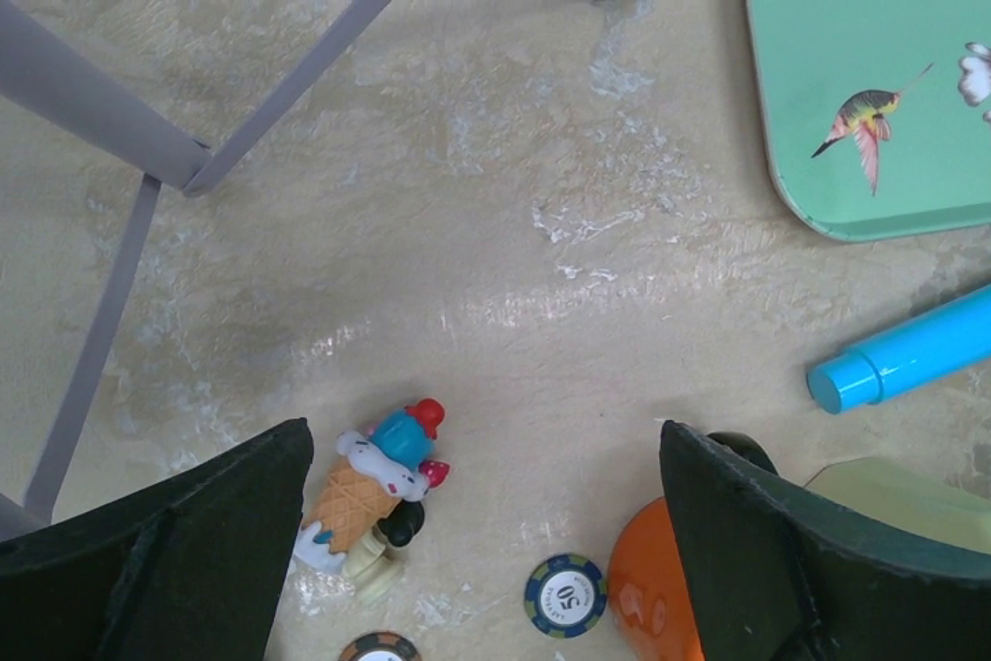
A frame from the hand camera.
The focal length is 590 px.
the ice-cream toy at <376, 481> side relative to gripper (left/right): left
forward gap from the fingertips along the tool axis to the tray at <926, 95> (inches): 8
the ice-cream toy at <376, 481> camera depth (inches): 9
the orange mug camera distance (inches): 10
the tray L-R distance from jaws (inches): right: 9
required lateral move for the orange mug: right
